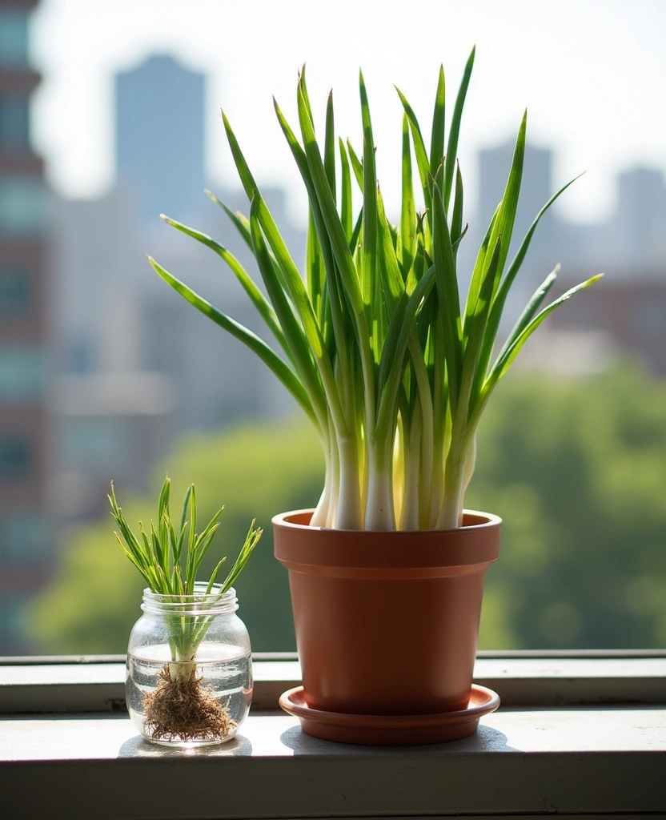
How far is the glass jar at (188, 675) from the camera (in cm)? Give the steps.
Opposite edges: (196, 582), (195, 747)
Real size ≈ 10.6 cm
Size in pixels = √((196 − 195)² + (747 − 582)²) = 165 px
Focal length ≈ 2100 px
Depth = focal length × real size / size in pixels = 2100 × 10.6 / 165 = 134.9 cm
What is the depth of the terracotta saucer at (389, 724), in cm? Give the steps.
Opposite edges: (279, 704), (500, 703)
Real size ≈ 14.2 cm
Size in pixels = √((500 − 279)² + (704 − 703)²) = 221 px
Depth = focal length × real size / size in pixels = 2100 × 14.2 / 221 = 134.9 cm
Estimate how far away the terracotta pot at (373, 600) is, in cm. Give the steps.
Opposite edges: (274, 551), (499, 551)
Real size ≈ 14.4 cm
Size in pixels = 499 − 274 = 225 px
Depth = focal length × real size / size in pixels = 2100 × 14.4 / 225 = 134.4 cm
